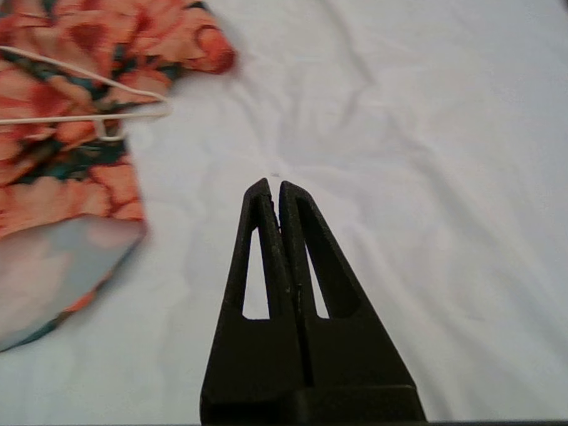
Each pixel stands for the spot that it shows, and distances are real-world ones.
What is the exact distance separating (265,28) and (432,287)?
1.061ft

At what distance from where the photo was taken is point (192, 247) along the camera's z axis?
0.310 meters

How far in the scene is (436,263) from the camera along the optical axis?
0.303m

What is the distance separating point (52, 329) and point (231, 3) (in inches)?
15.70

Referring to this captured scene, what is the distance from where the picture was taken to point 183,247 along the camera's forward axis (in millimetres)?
310

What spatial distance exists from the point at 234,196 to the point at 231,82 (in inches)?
5.35

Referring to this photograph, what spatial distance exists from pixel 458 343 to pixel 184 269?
7.76 inches

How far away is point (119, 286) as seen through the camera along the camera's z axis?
0.948 ft

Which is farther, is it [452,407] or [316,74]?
[316,74]

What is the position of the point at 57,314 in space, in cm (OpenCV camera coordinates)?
(-16.1, 7.2, 26.7)

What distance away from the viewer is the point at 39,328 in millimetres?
263

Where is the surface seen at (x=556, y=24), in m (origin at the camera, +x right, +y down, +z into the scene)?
(0.298, -0.207, 0.463)

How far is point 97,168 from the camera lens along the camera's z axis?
1.064 ft

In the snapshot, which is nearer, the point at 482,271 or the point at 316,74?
the point at 482,271

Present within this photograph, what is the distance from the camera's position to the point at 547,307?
0.948ft

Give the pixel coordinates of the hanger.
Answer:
[31,117]

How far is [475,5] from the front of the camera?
0.461m
